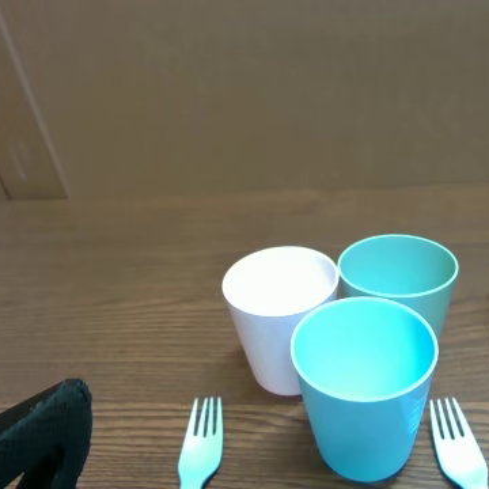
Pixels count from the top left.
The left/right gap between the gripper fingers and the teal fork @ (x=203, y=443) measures 6.7 cm to the left.
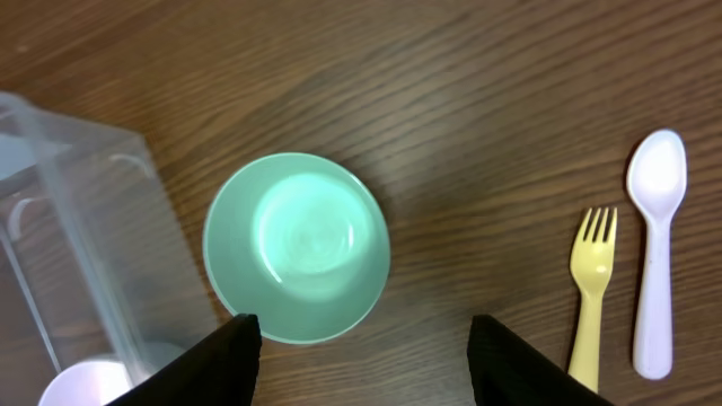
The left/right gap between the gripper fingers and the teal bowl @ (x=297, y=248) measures 4.6 cm to the left.
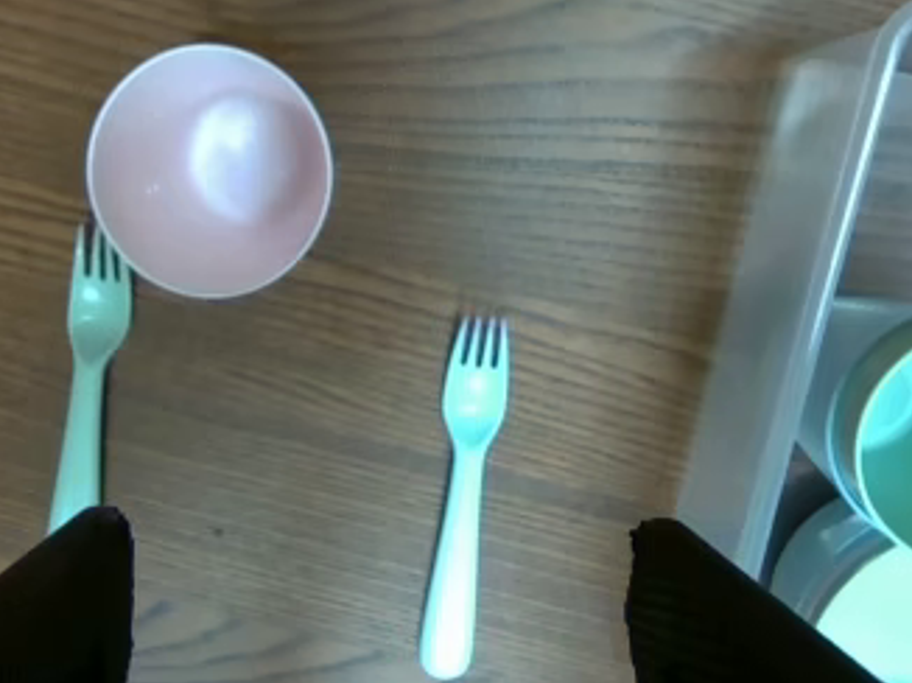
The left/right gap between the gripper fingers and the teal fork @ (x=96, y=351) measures 11.8 cm to the left.
